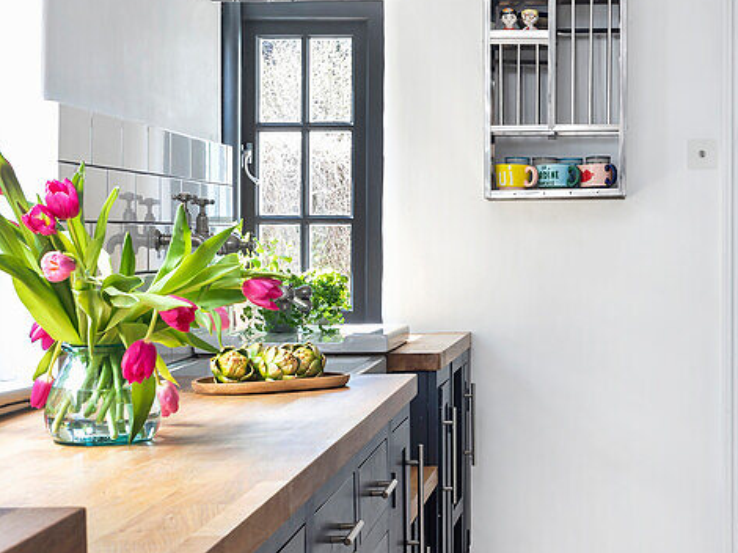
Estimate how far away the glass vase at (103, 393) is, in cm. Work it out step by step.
Endpoints: (43, 408), (159, 408)
Real span ≈ 17.1 cm
Span in pixels = 159 - 43 = 116 px
Focal length ≈ 1420 px
Distance from the camera = focal length × real span / span in pixels = 1420 × 17.1 / 116 = 209.3 cm
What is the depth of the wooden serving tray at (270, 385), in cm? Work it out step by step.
Endpoints: (191, 389), (348, 381)
Real span ≈ 32.1 cm
Span in pixels = √((348 - 191)² + (389 - 381)²) = 157 px
Distance from the camera = focal length × real span / span in pixels = 1420 × 32.1 / 157 = 290.3 cm
